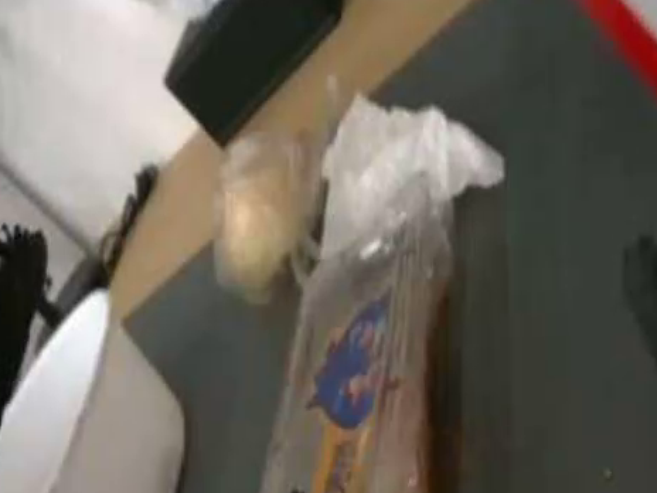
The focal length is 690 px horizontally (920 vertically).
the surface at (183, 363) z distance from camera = 593 mm
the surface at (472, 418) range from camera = 315 mm
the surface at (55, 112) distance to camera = 1037 mm
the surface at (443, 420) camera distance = 327 mm
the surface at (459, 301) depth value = 360 mm
